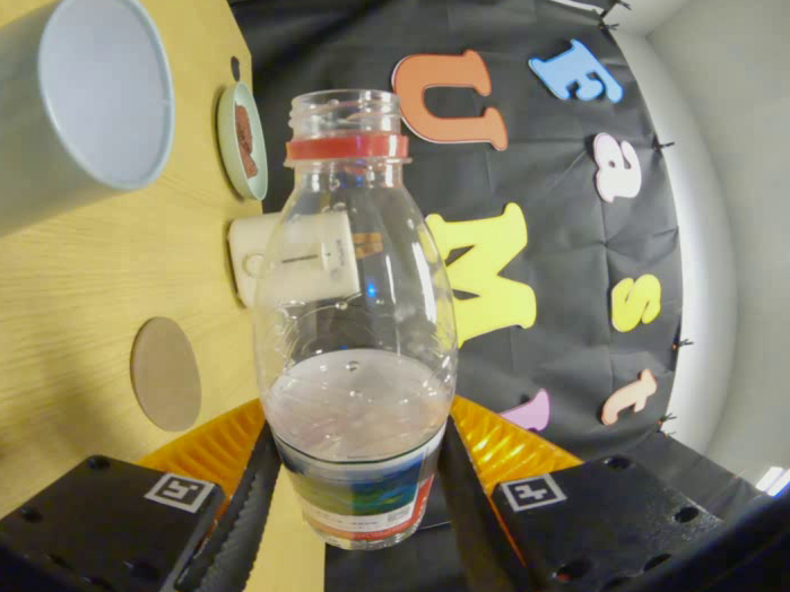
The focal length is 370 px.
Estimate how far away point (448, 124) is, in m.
0.857
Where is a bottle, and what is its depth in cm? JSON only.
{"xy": [354, 294], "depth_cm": 8.8}
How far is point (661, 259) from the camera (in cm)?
102.5
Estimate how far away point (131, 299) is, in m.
0.242
